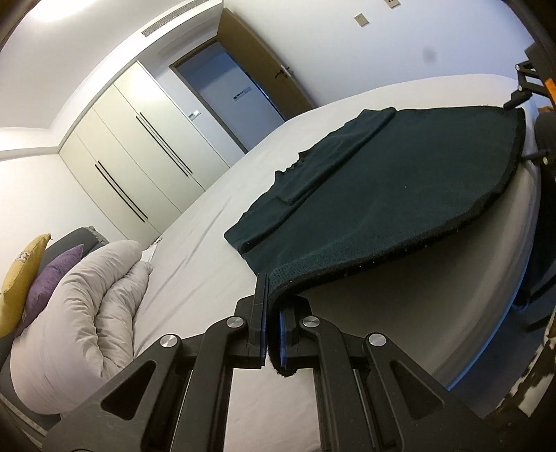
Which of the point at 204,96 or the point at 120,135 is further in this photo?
the point at 204,96

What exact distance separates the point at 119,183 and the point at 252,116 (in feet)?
8.297

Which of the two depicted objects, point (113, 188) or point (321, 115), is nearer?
point (321, 115)

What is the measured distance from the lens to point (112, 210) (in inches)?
87.03

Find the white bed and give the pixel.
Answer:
[208, 222]

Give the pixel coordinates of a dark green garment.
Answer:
(365,187)

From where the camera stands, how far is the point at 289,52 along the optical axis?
189.2 centimetres

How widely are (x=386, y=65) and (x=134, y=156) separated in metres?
2.809

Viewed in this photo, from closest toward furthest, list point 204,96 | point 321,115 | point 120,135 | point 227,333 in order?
1. point 227,333
2. point 321,115
3. point 120,135
4. point 204,96

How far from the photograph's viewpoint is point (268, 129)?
12.025ft

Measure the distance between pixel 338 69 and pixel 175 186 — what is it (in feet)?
7.467

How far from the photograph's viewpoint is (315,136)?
2.432 feet

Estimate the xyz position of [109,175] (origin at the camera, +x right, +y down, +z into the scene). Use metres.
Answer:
(-2.046, -0.640, 2.081)

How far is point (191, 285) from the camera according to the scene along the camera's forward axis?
18.95 inches

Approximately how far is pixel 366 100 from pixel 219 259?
31.93 inches

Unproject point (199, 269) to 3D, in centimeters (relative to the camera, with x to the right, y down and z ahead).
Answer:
(-19.0, 11.0, 52.9)

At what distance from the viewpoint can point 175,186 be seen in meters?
2.464

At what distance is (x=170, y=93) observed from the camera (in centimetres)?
242.4

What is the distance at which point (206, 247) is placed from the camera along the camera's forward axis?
0.616m
